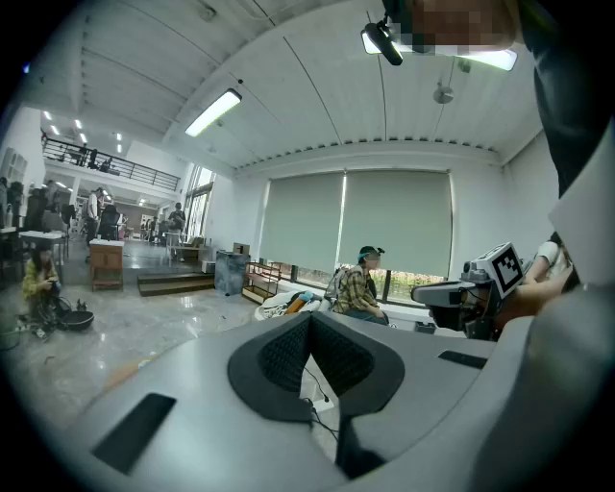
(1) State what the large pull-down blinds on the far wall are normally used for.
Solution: blocking sunlight
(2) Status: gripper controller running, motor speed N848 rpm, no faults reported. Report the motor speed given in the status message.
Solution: N848 rpm
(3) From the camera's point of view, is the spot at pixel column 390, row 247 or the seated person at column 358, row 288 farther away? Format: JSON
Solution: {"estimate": "spot at pixel column 390, row 247"}
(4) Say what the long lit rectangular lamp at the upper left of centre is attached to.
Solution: the ceiling
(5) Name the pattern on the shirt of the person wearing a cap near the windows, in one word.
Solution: plaid
